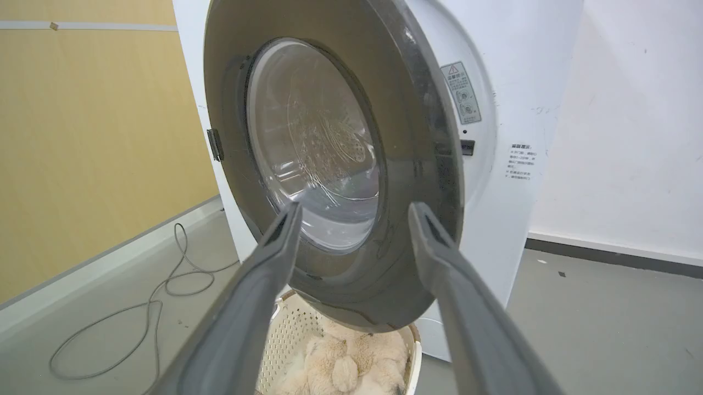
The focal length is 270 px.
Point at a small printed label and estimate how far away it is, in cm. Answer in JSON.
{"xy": [452, 70], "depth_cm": 34.5}
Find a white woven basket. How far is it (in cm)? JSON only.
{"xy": [294, 327], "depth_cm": 60.3}
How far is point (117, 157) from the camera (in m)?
0.90
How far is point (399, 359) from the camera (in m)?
0.45
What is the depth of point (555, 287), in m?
0.75
